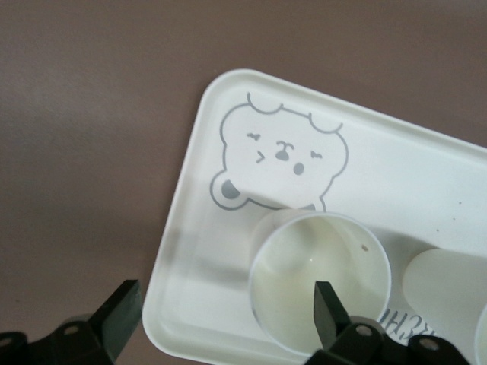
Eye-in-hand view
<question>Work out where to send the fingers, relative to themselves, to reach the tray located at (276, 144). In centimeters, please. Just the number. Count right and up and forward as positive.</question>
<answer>(3.4, 8.8, 7.0)</answer>
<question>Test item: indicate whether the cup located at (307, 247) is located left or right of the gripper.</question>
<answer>right</answer>
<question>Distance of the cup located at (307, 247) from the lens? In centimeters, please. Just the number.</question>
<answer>23.4</answer>
